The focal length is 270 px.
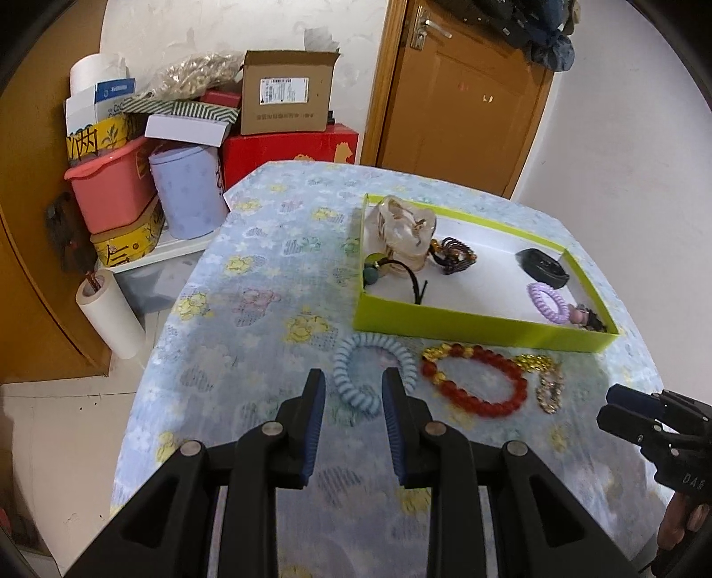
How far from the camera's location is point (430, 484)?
0.066m

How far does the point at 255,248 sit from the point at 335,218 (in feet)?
0.312

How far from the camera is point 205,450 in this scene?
65 mm

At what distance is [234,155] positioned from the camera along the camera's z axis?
60.7 cm

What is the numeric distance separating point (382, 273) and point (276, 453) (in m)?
0.172

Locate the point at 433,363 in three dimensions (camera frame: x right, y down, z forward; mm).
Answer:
(52, 38, 167)

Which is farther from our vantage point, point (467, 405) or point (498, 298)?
point (498, 298)

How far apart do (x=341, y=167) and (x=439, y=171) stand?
2.679ft

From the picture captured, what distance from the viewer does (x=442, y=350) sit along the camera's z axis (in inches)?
7.02

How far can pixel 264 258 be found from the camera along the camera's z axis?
0.225 m

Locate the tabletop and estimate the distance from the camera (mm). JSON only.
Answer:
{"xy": [249, 337], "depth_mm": 169}

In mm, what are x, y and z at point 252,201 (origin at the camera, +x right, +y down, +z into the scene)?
(-118, -122, 291)

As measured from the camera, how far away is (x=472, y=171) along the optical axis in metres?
1.069

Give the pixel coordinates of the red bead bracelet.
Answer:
(476, 378)

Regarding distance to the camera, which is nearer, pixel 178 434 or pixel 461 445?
pixel 461 445

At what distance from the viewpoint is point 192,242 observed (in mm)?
641

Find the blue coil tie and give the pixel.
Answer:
(376, 371)

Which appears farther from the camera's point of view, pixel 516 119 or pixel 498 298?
pixel 516 119

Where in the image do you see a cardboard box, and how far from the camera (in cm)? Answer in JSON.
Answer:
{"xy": [287, 95], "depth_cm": 55.2}

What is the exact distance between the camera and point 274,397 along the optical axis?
0.145 metres

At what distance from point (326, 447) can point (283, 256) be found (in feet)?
0.527
